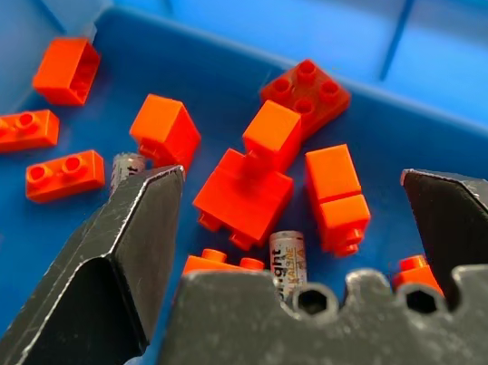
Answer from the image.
The image puts the grey-silver battery at [287, 244] at a depth of 13 centimetres.
Straight-line distance, the grey-silver battery at [287, 244] to the orange brick at [61, 177]: 10 centimetres.
